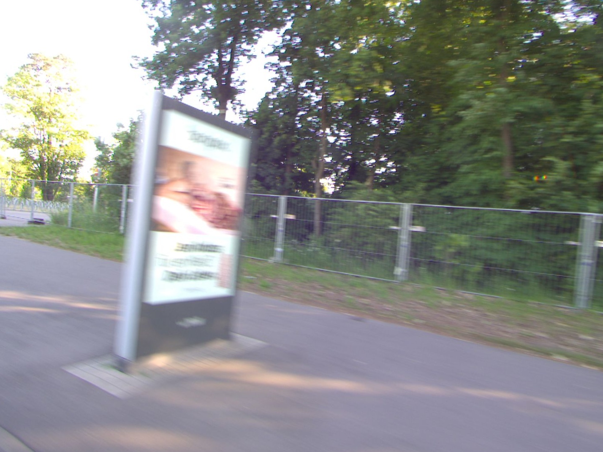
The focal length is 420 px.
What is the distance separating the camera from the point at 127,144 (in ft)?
57.7

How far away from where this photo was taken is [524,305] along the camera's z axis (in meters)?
8.22

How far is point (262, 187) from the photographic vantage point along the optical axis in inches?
612

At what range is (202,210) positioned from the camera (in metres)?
4.22

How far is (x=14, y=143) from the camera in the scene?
197 feet

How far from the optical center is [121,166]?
54.4ft

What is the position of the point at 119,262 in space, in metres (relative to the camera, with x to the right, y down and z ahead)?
(-4.25, 0.82, 9.63)

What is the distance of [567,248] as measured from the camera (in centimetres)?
917

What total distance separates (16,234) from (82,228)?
2965 mm

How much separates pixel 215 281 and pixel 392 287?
5.84 metres

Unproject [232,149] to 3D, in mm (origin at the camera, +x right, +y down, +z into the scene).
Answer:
(-752, -796, 4507)

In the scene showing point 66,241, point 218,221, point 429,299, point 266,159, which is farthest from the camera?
point 266,159

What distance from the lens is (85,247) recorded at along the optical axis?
11.8 metres

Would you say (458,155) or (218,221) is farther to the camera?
(458,155)

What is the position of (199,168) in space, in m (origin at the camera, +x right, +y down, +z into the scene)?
(-1.02, -0.55, 4.12)

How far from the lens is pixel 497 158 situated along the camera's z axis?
36.3 feet

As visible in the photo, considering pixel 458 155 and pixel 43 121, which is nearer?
pixel 458 155

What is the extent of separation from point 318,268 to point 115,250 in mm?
5691

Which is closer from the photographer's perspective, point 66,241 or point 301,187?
point 66,241

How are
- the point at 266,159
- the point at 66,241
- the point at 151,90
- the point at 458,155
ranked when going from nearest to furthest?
the point at 151,90 < the point at 458,155 < the point at 66,241 < the point at 266,159

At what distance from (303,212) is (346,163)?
3787mm

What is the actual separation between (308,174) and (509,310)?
41.2ft

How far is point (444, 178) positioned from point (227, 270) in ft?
32.4
